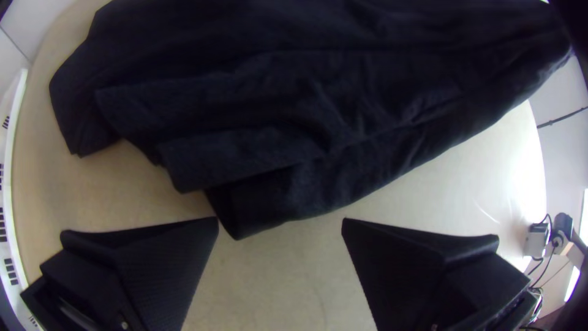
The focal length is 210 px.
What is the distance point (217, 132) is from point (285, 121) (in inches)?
1.74

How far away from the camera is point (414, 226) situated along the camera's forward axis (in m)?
0.155

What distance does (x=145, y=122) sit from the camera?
0.411 feet

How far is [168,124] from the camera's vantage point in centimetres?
12.7

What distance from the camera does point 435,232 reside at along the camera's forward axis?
0.156m

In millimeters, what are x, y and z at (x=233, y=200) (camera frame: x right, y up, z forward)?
(-28, -19, 127)

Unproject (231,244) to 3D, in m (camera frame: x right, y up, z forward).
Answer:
(-0.034, -0.053, 0.140)

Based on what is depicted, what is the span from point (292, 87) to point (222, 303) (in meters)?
0.166

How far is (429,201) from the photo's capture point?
15.9 cm

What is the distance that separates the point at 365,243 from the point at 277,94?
0.345 feet

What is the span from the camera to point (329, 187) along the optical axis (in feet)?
0.443

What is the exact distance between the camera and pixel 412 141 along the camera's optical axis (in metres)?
0.145

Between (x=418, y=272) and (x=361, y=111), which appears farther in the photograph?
(x=361, y=111)

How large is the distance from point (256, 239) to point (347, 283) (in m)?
0.081

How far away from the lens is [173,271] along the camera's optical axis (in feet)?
0.213

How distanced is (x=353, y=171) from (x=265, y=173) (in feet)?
0.196

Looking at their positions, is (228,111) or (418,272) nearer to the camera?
(418,272)

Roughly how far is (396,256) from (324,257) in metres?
0.090

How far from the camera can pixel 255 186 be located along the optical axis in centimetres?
12.9

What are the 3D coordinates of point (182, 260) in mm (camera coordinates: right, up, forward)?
(-38, -36, 71)

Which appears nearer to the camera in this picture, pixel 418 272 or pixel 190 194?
pixel 418 272
